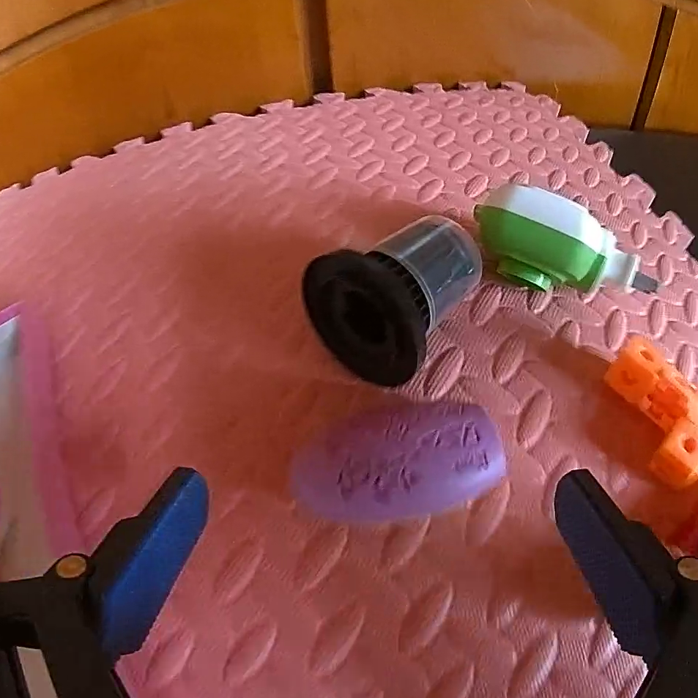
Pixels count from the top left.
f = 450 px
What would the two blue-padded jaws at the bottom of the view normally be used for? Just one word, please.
Gripping
Looking at this photo, what's the depth of the pink mat at [253, 227], in millimetres? Just the number.
247
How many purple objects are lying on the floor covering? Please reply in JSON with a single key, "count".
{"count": 1}
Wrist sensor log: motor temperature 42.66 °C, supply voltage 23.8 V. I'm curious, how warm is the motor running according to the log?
42.66 °C
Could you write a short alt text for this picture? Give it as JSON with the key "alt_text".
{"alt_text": "A gripper with blue pads reaches over a textured pink foam mat scattered with small colourful objects."}
What's the distance to the purple soap at [399, 461] from the camera position, in millimetres? Just the number.
140
